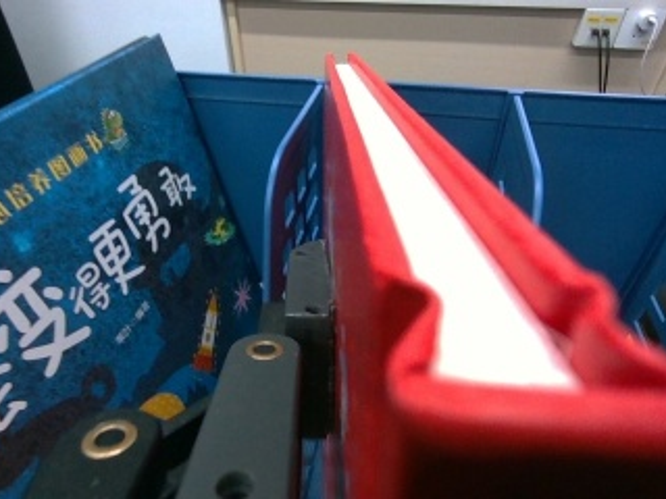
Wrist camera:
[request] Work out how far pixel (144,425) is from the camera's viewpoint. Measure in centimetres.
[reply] ~6.4 centimetres.
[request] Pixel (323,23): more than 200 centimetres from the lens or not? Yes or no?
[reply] No.
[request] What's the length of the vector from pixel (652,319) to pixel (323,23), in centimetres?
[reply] ~122.6 centimetres.
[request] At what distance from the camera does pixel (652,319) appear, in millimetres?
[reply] ~217 millimetres.
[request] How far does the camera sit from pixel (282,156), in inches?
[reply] ~6.0 inches.
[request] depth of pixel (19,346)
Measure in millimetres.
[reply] ~138 millimetres.
